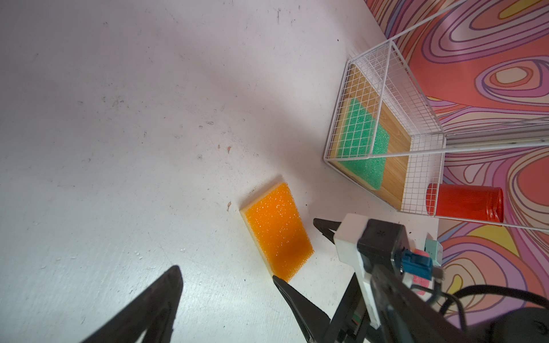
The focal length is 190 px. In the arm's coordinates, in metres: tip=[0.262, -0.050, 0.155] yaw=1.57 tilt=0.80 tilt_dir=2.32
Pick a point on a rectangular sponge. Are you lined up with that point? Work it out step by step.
Rectangular sponge: at (271, 217)
Going straight down, the gripper lands at: (197, 222)
Gap right in the image ~ 0.091 m
Gap up in the image ~ -0.003 m
Image right, in the arm's axes = (cos(yaw), sin(yaw)) = (cos(1.57), sin(1.57)) = (0.001, 1.000)
Image up, in the arm's axes = (-sin(yaw), cos(yaw)) = (-1.000, 0.001)
Move = gap right * image right + gap up * image up = 0.091 * (0.001, 1.000) + (-0.003) * (-1.000, 0.001) = (0.003, 0.091) m
Goal = tip + move = (0.262, -0.050) + (0.003, 0.091) = (0.265, 0.041) m
Length of the move = sqrt(0.003**2 + 0.091**2) = 0.091 m
Lined up (within 0.02 m)? 0.091 >= 0.02, so no
